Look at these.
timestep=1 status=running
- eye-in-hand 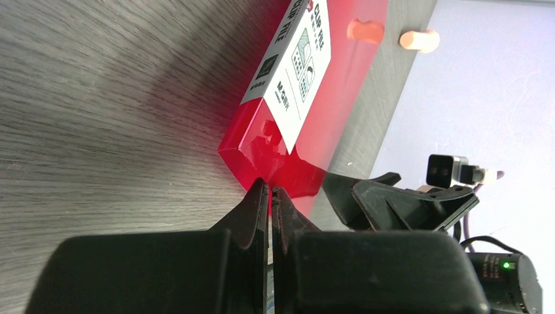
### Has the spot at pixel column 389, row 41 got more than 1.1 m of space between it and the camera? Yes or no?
no

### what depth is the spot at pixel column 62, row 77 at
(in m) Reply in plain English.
0.093 m or so.

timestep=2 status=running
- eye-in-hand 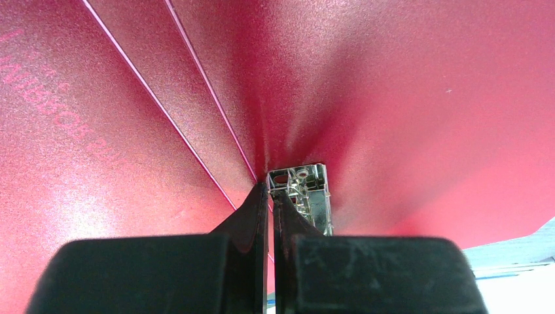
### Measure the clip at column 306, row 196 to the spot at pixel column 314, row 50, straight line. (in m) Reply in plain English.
roughly 0.078 m

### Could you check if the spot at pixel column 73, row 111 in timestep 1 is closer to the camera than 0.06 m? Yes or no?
no

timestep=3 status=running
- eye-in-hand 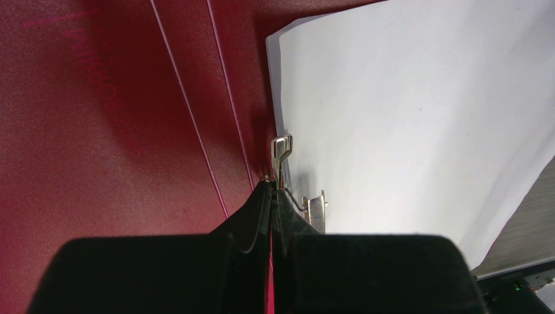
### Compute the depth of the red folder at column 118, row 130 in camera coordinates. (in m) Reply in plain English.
Approximately 0.118 m.

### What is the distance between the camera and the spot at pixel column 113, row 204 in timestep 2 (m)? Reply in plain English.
0.136 m, roughly.

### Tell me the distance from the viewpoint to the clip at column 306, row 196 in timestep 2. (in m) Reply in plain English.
Maybe 0.145 m.

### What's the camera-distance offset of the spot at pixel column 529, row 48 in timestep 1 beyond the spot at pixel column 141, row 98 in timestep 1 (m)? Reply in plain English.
The spot at pixel column 529, row 48 in timestep 1 is 0.559 m farther back.

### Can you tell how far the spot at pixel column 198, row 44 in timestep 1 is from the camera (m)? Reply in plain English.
0.135 m or so.

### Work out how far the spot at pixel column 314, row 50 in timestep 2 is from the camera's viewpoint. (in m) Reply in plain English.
Somewhere near 0.088 m.

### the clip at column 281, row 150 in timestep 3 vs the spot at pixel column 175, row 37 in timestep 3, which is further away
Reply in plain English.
Probably the clip at column 281, row 150 in timestep 3.

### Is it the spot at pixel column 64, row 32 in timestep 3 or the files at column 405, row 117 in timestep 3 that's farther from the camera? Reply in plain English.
The files at column 405, row 117 in timestep 3, I'd say.

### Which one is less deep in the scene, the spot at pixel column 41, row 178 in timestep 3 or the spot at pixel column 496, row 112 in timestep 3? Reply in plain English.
The spot at pixel column 41, row 178 in timestep 3.

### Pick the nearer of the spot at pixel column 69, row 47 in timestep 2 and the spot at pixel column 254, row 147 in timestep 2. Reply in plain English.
The closer one is the spot at pixel column 69, row 47 in timestep 2.

